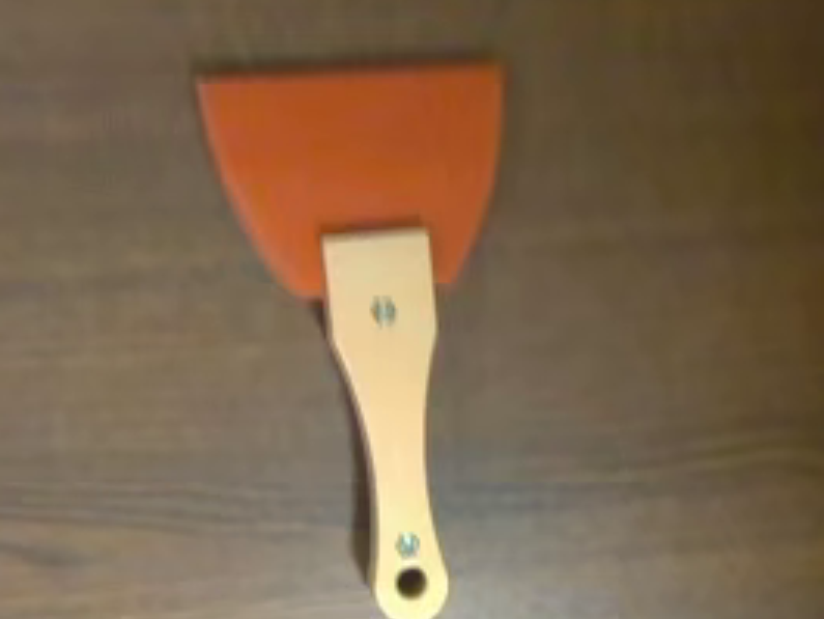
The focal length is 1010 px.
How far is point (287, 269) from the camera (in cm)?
32.5
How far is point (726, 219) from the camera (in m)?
0.36
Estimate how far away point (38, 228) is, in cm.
31.3
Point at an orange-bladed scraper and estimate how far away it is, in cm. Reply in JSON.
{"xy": [352, 150], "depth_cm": 32.7}
